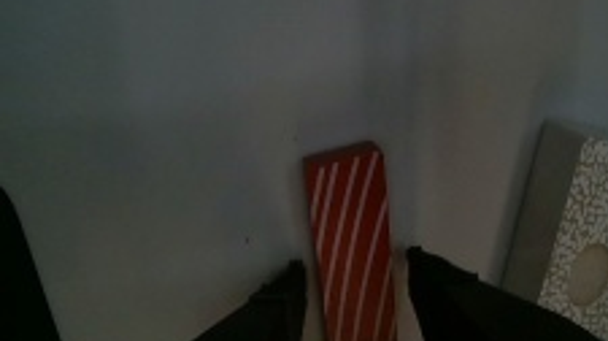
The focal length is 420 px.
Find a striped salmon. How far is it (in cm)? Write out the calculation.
Pixel: (349, 277)
Endpoints: (319, 284), (391, 276)
Span in the image = sqrt((391 - 319)^2 + (284 - 276)^2) = 72 px
Real span: about 2.4 cm
Distance from the camera = focal length * real span / span in the image = 420 * 2.4 / 72 = 14.0 cm
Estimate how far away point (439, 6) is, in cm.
13.0
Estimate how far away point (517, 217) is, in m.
0.16
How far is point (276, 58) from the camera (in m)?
0.12
